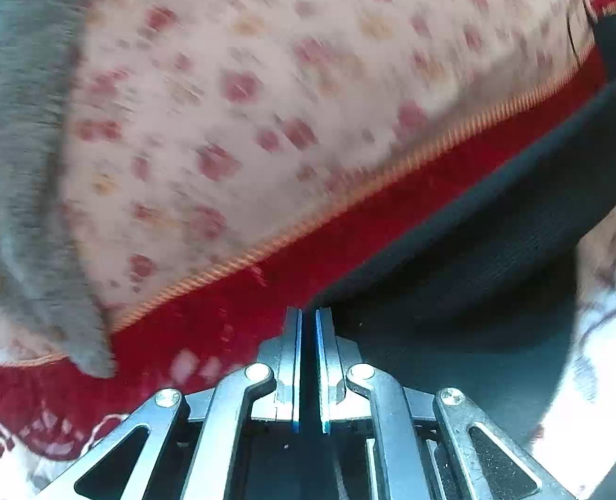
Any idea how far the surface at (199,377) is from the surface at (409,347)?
138 mm

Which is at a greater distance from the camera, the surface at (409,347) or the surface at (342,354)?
The surface at (409,347)

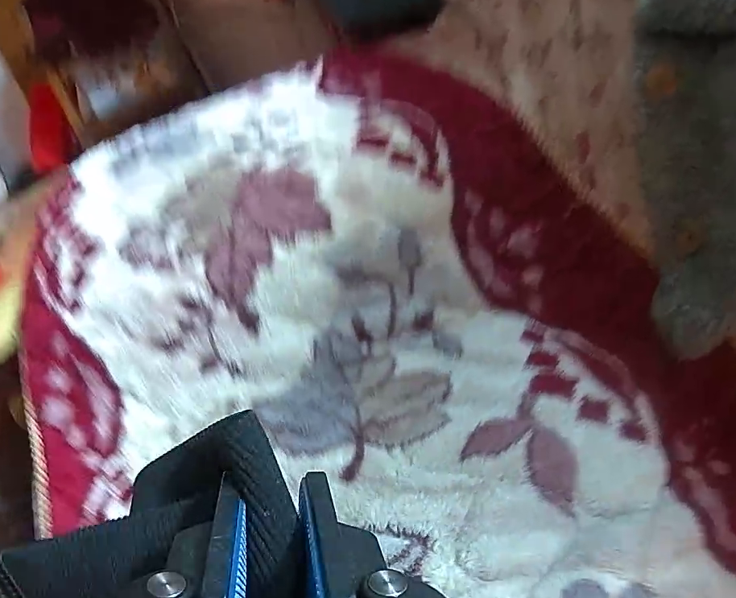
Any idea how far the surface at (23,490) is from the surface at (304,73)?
738 mm

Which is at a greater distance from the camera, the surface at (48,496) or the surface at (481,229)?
The surface at (481,229)

